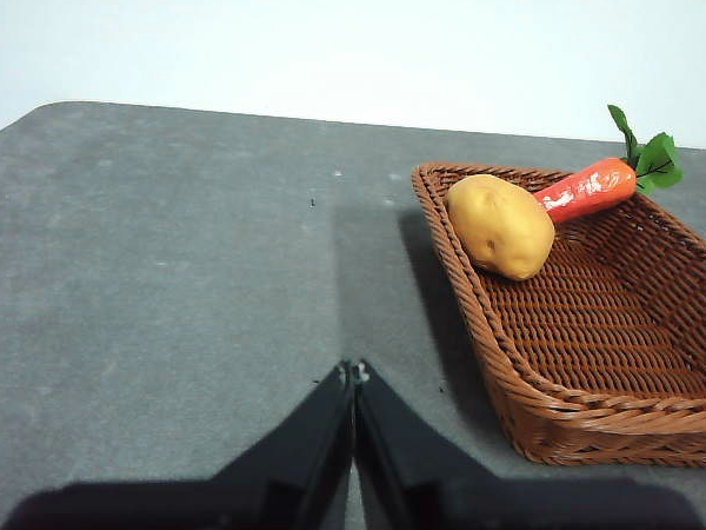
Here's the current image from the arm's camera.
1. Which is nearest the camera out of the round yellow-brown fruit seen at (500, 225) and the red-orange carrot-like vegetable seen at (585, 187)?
round yellow-brown fruit
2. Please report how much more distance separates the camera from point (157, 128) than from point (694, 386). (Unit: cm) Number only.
32.2
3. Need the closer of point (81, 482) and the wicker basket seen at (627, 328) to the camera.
point (81, 482)
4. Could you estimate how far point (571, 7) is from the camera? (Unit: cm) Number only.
68.9
